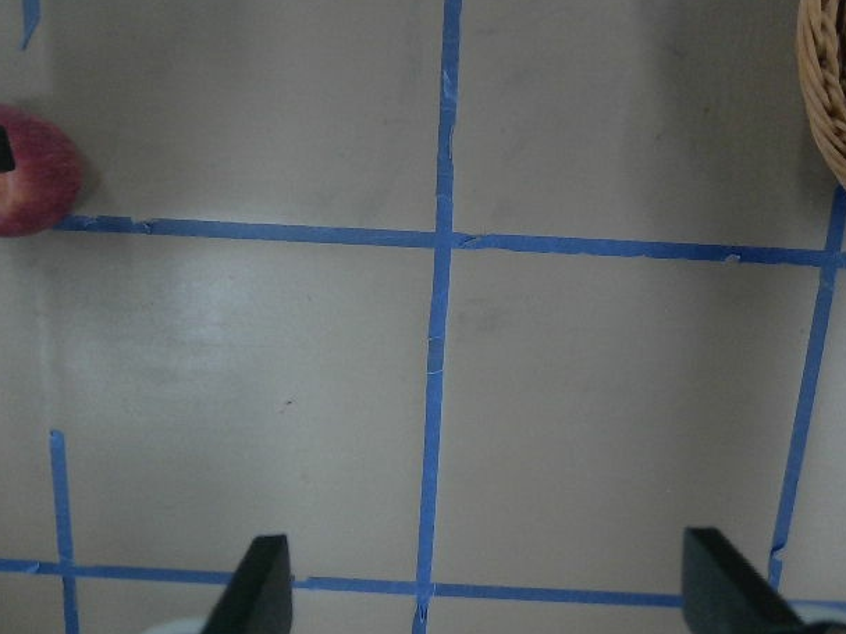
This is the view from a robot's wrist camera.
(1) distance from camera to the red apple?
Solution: Approx. 0.342 m
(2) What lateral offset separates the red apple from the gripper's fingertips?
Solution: 0.226 m to the left
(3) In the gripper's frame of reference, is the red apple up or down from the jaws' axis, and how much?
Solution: 0.099 m up
